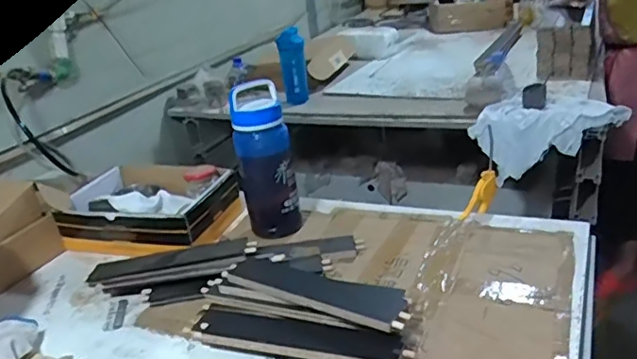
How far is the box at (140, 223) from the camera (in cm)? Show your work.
Endpoints: (41, 192), (239, 195)
Actual size ≈ 41.5 cm
Apparent size = √((239 − 41)² + (195 − 192)²) = 198 px
Focal length ≈ 570 px
Distance from the camera = focal length × actual size ÷ apparent size = 570 × 41.5 ÷ 198 = 119.5 cm
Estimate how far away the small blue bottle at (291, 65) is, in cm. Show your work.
Endpoints: (287, 28), (302, 104)
Actual size ≈ 25.2 cm
Apparent size = √((302 − 287)² + (104 − 28)²) = 77 px
Distance from the camera = focal length × actual size ÷ apparent size = 570 × 25.2 ÷ 77 = 186.5 cm
